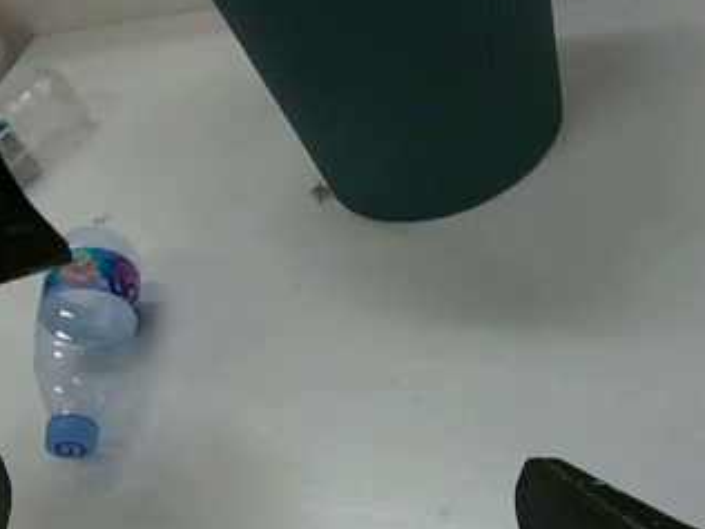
(1) Between the surface at x=507, y=21 and the bin seen at x=389, y=21, what's the distance? Roughly is fine. Tell me briefly.
Solution: It's about 8 cm.
(2) Range to the surface at x=507, y=21? Roughly is fine. Tell me briefly.
Solution: The depth is 50 cm.
(3) i need the depth for the surface at x=500, y=179
Roughly is fine. Tell me briefly.
Solution: 56 cm, roughly.
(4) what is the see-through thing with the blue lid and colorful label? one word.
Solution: bottle
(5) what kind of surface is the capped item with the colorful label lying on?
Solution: it's lying on a plain white surface.
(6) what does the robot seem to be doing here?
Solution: probably picking up empty bottles
(7) depth from camera for the bin seen at x=389, y=21
Roughly is fine. Tell me briefly.
Solution: Roughly 46 cm.
